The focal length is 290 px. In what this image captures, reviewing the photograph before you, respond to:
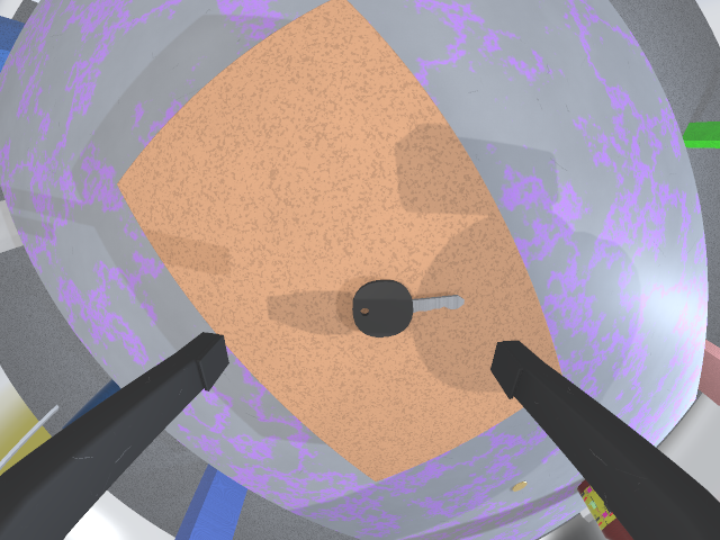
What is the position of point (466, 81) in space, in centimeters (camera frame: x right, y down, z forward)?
(6.2, -11.0, 13.4)

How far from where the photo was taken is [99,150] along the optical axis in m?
0.137

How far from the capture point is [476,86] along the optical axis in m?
0.135

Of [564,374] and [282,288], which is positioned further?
[564,374]

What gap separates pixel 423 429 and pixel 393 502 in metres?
0.170

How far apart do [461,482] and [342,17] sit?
37.5cm

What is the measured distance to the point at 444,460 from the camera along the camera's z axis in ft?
0.699

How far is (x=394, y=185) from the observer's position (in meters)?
0.116

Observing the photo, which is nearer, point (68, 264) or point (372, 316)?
point (372, 316)

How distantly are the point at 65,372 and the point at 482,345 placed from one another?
2716 mm

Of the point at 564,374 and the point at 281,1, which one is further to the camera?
the point at 564,374

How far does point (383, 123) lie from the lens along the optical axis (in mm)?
109

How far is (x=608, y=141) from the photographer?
139mm

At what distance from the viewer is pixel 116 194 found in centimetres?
14.7

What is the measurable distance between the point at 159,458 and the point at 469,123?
2.546 m

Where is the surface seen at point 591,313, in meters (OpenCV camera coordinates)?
(0.185, 0.035, 0.176)

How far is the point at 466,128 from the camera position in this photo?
0.142 meters
